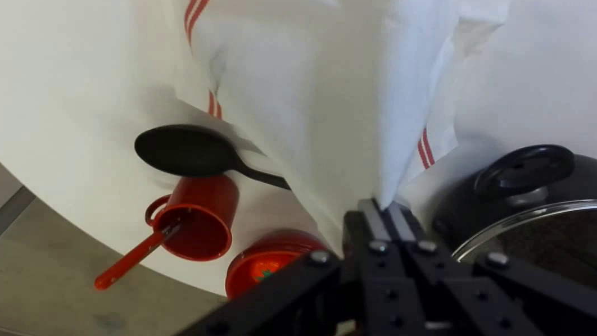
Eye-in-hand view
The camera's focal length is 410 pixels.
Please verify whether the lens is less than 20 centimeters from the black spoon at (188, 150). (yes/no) no
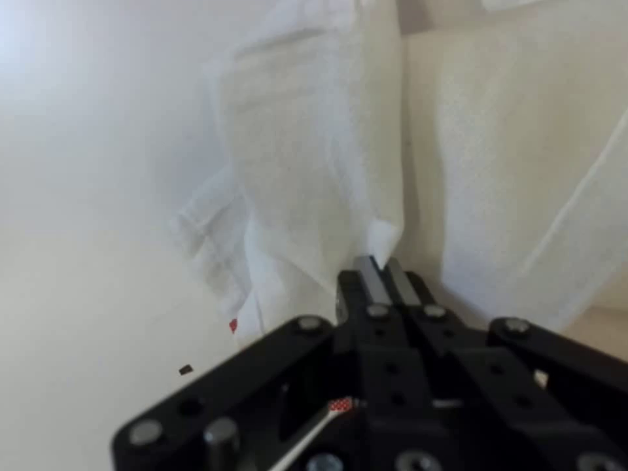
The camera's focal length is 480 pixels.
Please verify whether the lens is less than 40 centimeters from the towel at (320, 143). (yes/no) yes
